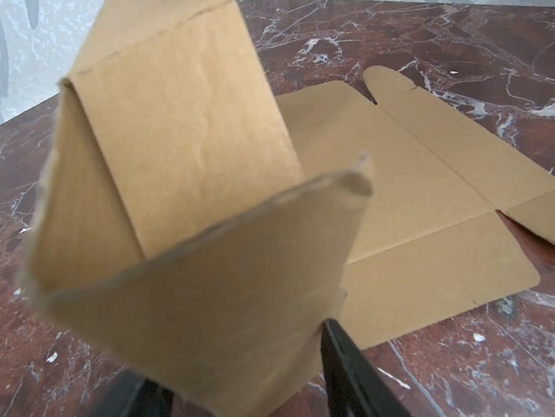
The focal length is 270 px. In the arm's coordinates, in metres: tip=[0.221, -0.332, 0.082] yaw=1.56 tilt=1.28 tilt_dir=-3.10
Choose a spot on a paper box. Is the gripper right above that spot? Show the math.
Paper box: at (431, 212)
Where the gripper would land: (275, 390)
Offset right in the image ≈ 0.118 m
Offset up in the image ≈ 0.090 m
Image right, in the arm's axes = (cos(yaw), sin(yaw)) = (cos(1.56), sin(1.56)) = (0.011, 1.000)
Image up, in the arm's axes = (-sin(yaw), cos(yaw)) = (-1.000, 0.011)
Move = offset right · image right + offset up · image up = 0.118 · (0.011, 1.000) + 0.090 · (-1.000, 0.011) = (-0.089, 0.119) m
Target = tip + move = (0.221, -0.332) + (-0.089, 0.119) = (0.132, -0.213) m
Distance to move = √((-0.089)² + 0.119²) = 0.149 m
Lined up (within 0.02 m)? 0.149 ≥ 0.02, so no
